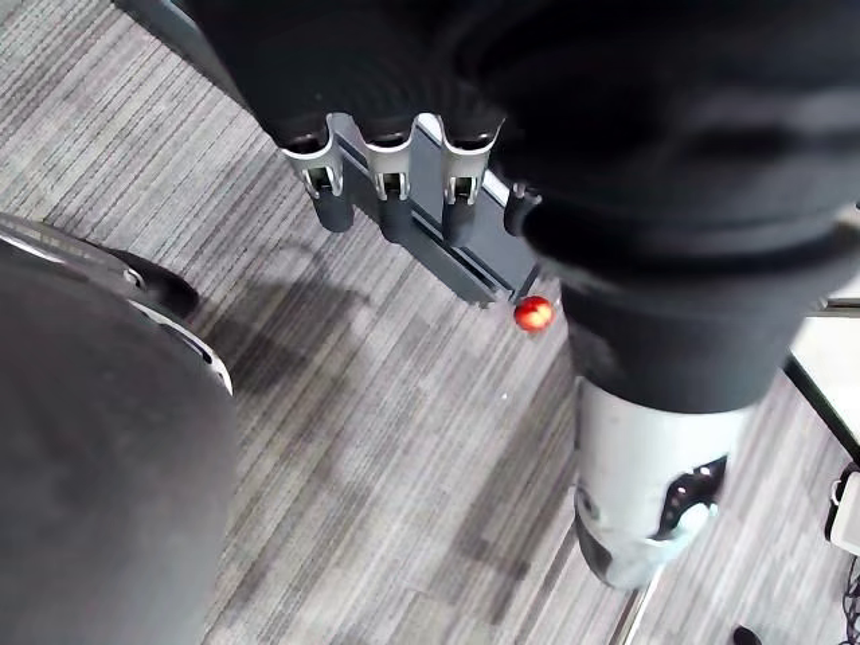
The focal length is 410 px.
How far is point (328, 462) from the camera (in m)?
0.599
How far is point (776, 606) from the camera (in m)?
1.045
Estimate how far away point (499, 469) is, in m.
0.709
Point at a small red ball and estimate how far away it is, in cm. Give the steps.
Position in the image: (532, 315)
Endpoints: (520, 328), (547, 300)
Size in pixels = sqrt((547 - 520)^2 + (328 - 300)^2) = 39 px
Real size ≈ 6.2 cm
Distance = focal length * real size / size in pixels = 410 * 6.2 / 39 = 65.2 cm
